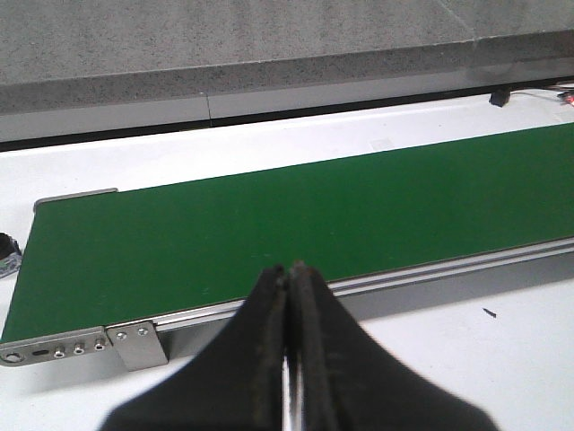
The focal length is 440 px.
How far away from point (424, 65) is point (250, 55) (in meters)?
0.239

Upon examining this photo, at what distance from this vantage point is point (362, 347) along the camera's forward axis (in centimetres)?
7.8

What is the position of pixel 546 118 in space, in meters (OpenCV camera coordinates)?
(0.367, -0.110, 0.629)

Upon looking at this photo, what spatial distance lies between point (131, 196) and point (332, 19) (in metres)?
0.405

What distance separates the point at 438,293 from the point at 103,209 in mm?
329

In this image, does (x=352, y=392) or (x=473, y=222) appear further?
(x=473, y=222)

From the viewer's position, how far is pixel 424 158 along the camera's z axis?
18.21 inches

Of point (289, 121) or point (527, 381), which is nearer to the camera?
point (527, 381)

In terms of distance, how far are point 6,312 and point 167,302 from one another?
0.189 m

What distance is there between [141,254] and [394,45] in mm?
420

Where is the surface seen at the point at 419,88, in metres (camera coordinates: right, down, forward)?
(0.194, -0.158, 0.650)

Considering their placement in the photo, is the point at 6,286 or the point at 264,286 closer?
the point at 264,286

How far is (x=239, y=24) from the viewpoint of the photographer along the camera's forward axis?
63.9 centimetres

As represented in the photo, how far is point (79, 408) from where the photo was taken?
35.5 cm

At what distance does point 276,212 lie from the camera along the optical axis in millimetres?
412

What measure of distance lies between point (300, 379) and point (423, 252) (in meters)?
0.302

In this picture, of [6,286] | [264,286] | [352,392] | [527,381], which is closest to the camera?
[352,392]

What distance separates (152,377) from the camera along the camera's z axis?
372 millimetres

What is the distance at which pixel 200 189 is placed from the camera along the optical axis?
0.436 metres

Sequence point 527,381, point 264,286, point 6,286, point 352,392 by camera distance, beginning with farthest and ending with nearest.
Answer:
point 6,286, point 527,381, point 264,286, point 352,392

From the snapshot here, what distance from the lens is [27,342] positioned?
32.1 cm

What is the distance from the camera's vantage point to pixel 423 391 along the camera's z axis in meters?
0.065

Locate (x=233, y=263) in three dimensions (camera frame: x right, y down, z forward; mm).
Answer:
(-46, 57, 370)
